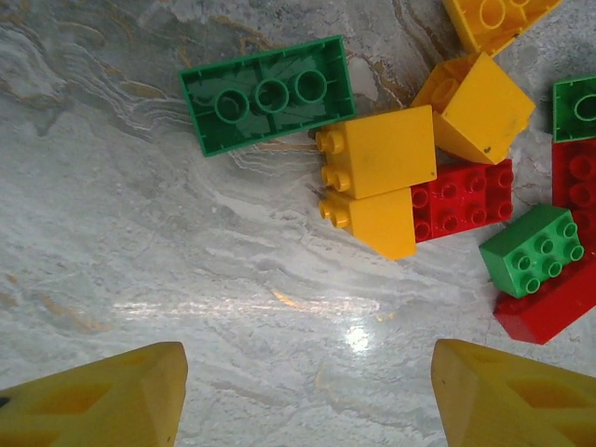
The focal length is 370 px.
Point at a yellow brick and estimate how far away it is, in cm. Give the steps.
Location: (379, 154)
Opposite edges: (326, 164), (433, 144)
Size in pixels = sqrt((433 - 326)^2 + (164 - 144)^2) = 109 px
True size: about 4.6 cm
Depth = focal length * true size / size in pixels = 370 * 4.6 / 109 = 15.6 cm
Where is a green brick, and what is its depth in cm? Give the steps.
Location: (531, 251)
Opposite edges: (514, 222), (553, 277)
Size in pixels = sqrt((553 - 514)^2 + (277 - 222)^2) = 67 px
True size: about 3.6 cm
Depth = focal length * true size / size in pixels = 370 * 3.6 / 67 = 19.9 cm
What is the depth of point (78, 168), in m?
0.149
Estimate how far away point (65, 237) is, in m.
0.154
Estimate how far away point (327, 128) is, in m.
0.156
